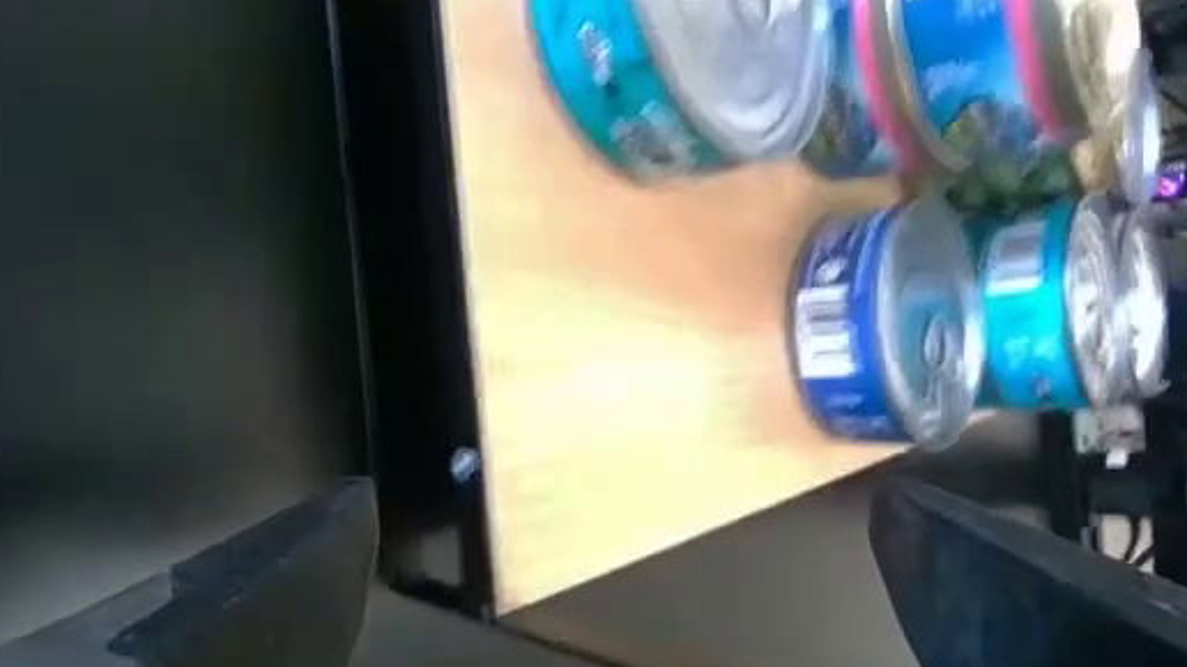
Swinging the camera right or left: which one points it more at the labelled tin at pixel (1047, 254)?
right
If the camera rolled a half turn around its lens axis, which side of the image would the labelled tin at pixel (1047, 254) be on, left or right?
left
